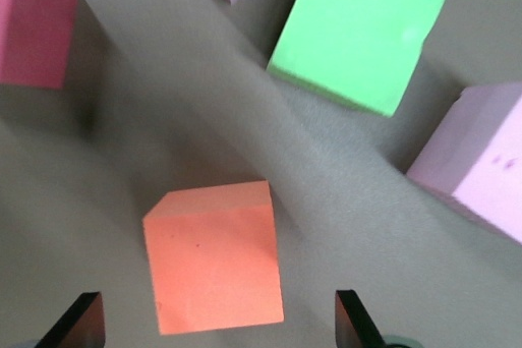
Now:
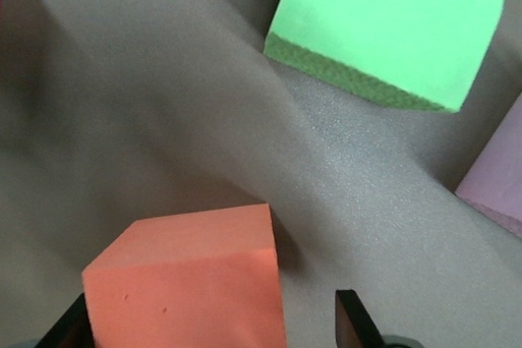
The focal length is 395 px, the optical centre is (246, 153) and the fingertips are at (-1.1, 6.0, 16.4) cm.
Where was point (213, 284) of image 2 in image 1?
[232, 226]
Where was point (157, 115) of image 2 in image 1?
[186, 114]
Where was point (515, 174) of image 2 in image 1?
[442, 160]
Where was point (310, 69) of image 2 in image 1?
[299, 84]
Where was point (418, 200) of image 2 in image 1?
[378, 180]
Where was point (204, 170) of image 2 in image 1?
[220, 154]
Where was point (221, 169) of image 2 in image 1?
[232, 154]
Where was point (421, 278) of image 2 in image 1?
[380, 238]
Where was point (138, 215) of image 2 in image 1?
[172, 187]
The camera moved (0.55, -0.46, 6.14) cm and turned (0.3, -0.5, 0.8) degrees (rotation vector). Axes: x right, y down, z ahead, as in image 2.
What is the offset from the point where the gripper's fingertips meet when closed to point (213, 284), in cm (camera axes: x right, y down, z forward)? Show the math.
Match in image 1: (232, 226)
Lens distortion: small
With the camera's turn undone = (232, 226) rotated by (-0.3, 0.5, -0.8) degrees = (236, 228)
Shift in y = 228 - 284 = -56 px
Pixels from centre = 228 - 153 = 75 px
Depth = (focal length * move down - pixels from centre * move ahead) / shift = (395 * (-0.46) - 75 * 6.14) / (-56) = (-181.7 - 460.5) / (-56) = -642.2 / (-56) = 11.5 cm
Right of the camera = (x - centre x) * depth / focal length = (213 - 246) * 11.5 / 395 = -1.0 cm
Down from the camera = (y - centre y) * depth / focal length = (284 - 153) * 11.5 / 395 = 3.8 cm
Offset = (right, down, depth) - fingertips = (-1.0, 3.8, 11.5) - (-1.1, 6.0, 16.4) = (0.1, -2.2, -4.9) cm
Between the fingers? no
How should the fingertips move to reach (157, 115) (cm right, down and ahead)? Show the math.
Match in image 1: (186, 114)
Lens distortion: small
With the camera's turn undone = (186, 114) rotated by (-0.3, 0.5, -0.8) degrees = (189, 117)
Shift in x = 189 - 157 = 32 px
Pixels from centre = 189 - 246 = -57 px
Depth = (focal length * move right - pixels from centre * move ahead) / shift = (395 * 0.55 - (-57) * 6.14) / 32 = (217.25 - (-349.98)) / 32 = 567.23 / 32 = 17.7 cm
Right of the camera = (x - centre x) * depth / focal length = (157 - 246) * 17.7 / 395 = -4.0 cm
Down from the camera = (y - centre y) * depth / focal length = (115 - 153) * 17.7 / 395 = -1.7 cm
Offset = (right, down, depth) - fingertips = (-4.0, -1.7, 17.7) - (-1.1, 6.0, 16.4) = (-2.9, -7.7, 1.3) cm
Between the fingers? no
